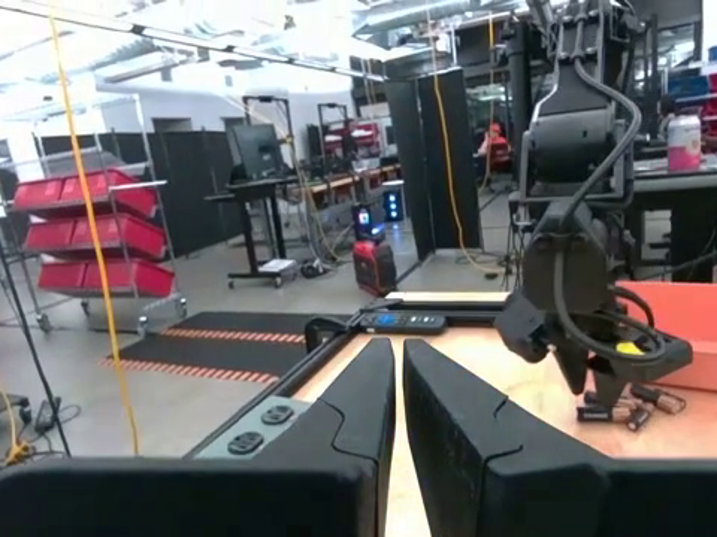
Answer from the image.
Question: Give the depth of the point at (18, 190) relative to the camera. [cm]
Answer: 398.9 cm

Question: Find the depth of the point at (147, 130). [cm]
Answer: 459.0 cm

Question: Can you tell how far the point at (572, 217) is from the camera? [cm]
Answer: 33.0 cm

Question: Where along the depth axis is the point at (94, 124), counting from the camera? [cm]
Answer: 442.8 cm

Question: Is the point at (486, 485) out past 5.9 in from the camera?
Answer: No

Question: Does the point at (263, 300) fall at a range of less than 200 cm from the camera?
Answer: No

